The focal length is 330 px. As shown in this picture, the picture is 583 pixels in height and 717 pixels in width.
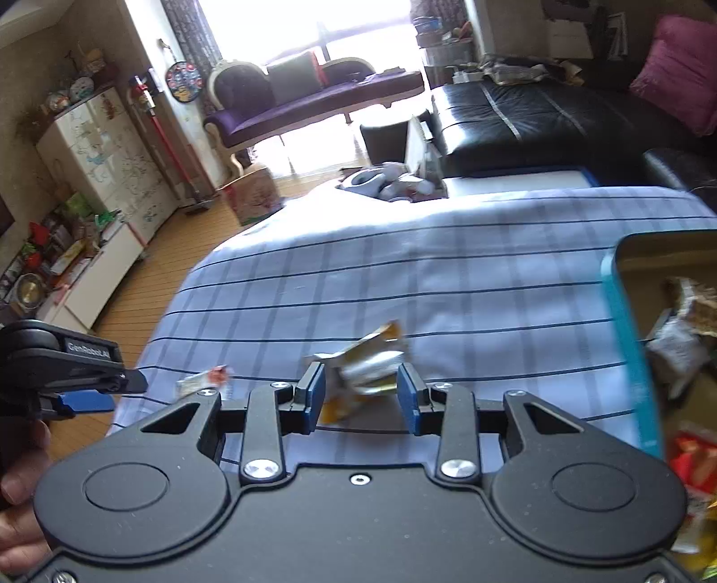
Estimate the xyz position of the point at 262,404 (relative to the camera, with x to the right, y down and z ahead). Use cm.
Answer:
(-2.6, 2.9, 8.2)

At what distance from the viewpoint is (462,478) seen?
0.053m

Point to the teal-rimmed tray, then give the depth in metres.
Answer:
(628, 340), 0.158 metres

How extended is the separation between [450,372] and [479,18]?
1.963 metres

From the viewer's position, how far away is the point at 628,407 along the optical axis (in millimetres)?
148

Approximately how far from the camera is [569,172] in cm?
82.9

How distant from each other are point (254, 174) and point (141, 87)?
5.922 feet

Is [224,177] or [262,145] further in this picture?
[262,145]

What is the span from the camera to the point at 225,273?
34.9 centimetres

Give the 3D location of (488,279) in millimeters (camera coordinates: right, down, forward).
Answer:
(96, -10, 244)

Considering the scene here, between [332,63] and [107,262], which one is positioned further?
[332,63]

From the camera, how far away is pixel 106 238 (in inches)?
65.86

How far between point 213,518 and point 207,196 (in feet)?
8.802

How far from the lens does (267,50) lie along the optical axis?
2.142 m

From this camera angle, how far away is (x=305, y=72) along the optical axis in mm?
2114

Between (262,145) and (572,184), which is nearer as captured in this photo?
(572,184)

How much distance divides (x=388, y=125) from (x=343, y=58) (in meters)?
1.238

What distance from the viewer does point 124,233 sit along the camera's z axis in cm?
178.9
